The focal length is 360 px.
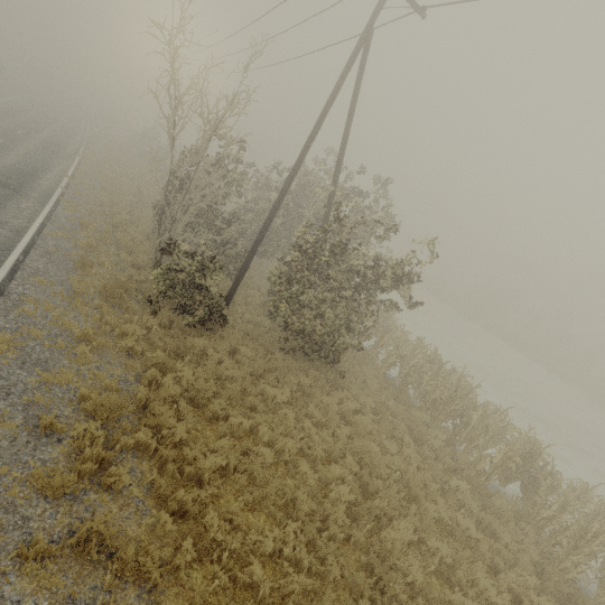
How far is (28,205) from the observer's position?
1401 centimetres

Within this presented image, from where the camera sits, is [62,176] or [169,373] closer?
[169,373]

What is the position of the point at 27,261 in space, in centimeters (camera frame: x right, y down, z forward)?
(-835, -122, 1057)

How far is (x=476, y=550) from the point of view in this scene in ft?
27.0

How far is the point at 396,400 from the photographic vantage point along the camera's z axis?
14.1 meters

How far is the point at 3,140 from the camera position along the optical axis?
20702 millimetres

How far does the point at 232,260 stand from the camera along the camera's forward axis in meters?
16.7

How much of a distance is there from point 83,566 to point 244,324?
9082mm

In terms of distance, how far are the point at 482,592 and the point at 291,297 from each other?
8.09 metres

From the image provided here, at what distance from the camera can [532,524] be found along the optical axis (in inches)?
396

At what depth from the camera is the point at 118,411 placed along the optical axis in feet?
21.7

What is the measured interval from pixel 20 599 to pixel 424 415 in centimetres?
1150

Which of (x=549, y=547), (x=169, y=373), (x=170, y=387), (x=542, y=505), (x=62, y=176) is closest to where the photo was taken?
(x=170, y=387)

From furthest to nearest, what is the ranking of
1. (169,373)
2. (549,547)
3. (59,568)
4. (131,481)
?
(549,547) → (169,373) → (131,481) → (59,568)

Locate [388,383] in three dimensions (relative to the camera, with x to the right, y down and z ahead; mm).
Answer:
(3574, 3451, 15145)

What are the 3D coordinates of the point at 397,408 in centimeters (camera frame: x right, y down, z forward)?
(333, 378, 1274)

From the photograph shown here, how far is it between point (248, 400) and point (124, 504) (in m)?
4.19

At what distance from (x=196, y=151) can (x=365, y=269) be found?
9394 mm

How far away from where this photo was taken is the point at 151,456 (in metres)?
6.65

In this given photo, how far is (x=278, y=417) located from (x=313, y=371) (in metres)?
3.12

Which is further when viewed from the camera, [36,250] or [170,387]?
[36,250]

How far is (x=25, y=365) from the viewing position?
7064 millimetres

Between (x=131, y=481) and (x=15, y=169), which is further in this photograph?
(x=15, y=169)
